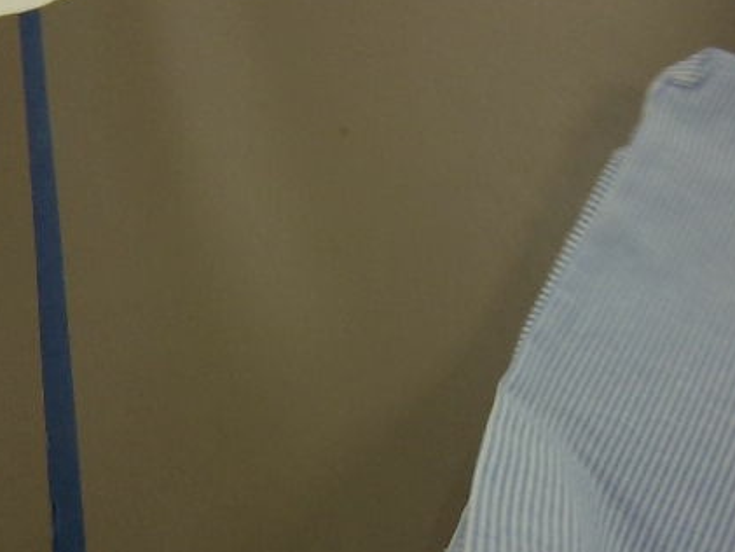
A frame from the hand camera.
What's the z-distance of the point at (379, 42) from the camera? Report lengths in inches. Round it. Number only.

14

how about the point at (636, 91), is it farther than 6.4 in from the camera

yes

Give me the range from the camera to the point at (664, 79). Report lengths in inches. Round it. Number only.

13

